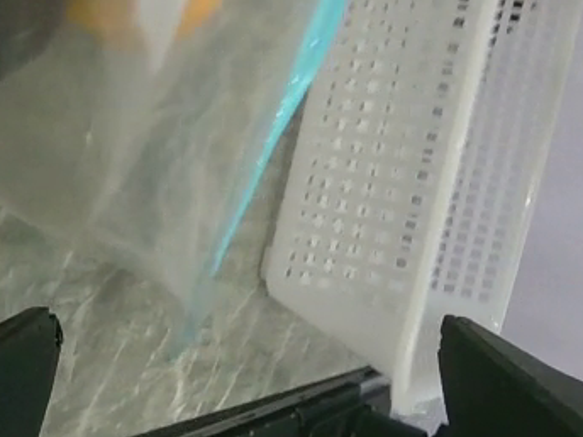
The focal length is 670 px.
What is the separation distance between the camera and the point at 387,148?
0.322 metres

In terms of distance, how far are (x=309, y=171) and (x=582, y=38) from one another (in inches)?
21.98

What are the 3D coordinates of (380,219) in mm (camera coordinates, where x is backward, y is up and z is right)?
(-317, -1, 42)

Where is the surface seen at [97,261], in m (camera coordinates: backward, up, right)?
(-0.263, -0.017, -0.078)

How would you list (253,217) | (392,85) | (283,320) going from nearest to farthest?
(392,85) < (253,217) < (283,320)

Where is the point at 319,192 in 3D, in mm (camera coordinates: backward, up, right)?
(-354, 14, 15)

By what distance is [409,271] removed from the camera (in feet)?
0.982

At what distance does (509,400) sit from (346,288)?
22.2 centimetres

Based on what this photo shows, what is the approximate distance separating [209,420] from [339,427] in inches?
7.29

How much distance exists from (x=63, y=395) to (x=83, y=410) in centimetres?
1.7

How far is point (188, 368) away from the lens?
1.107ft

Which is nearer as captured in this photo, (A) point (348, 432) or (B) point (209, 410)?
(B) point (209, 410)

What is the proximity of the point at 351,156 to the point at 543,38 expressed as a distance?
0.261 metres

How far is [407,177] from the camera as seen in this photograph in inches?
12.17

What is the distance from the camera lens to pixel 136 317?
0.292 meters

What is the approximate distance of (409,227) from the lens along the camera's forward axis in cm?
30.3

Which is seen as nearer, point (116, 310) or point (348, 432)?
point (116, 310)

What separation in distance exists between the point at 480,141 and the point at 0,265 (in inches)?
15.59

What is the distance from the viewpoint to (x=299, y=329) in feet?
1.460

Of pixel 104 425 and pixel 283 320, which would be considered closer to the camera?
pixel 104 425

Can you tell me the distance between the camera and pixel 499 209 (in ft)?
1.683

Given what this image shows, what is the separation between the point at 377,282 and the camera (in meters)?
0.313

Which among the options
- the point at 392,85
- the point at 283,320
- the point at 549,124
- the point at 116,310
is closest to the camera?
the point at 116,310
